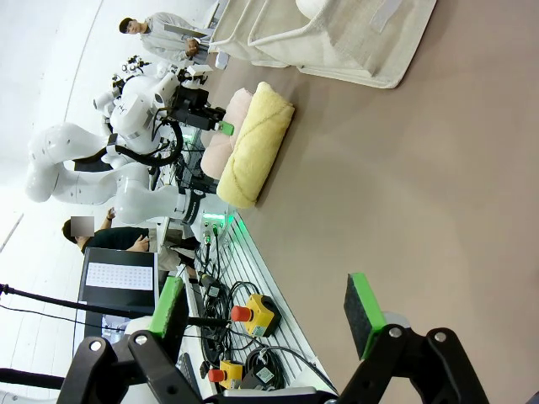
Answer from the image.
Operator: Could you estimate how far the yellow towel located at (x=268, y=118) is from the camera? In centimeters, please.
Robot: 50.1 centimeters
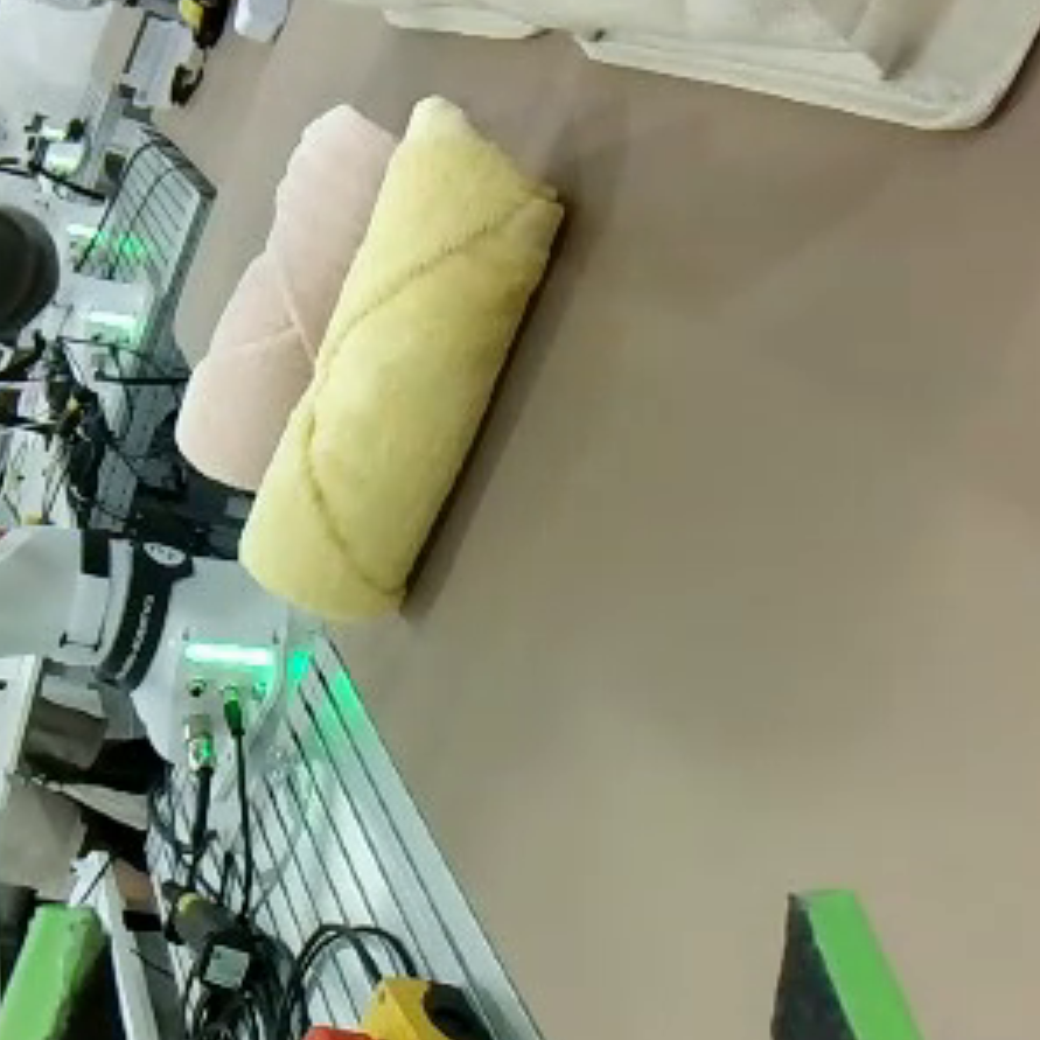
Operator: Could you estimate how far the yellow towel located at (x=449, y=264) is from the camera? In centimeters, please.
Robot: 50.4 centimeters
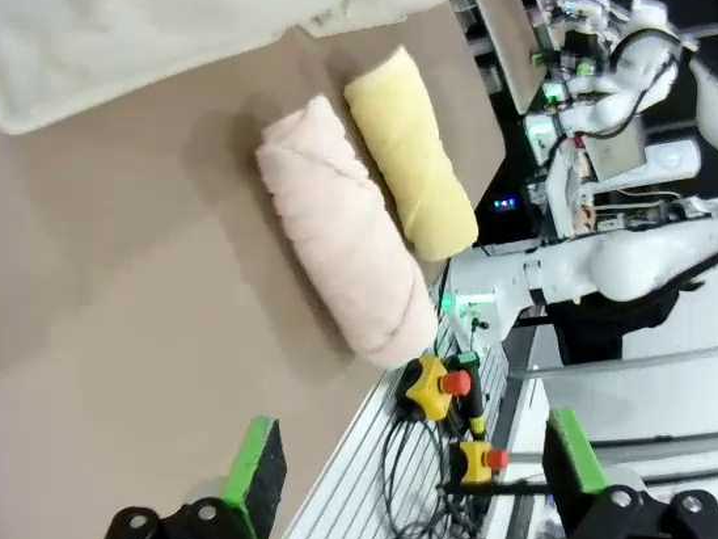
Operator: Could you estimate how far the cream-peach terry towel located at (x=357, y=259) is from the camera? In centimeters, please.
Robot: 34.1 centimeters
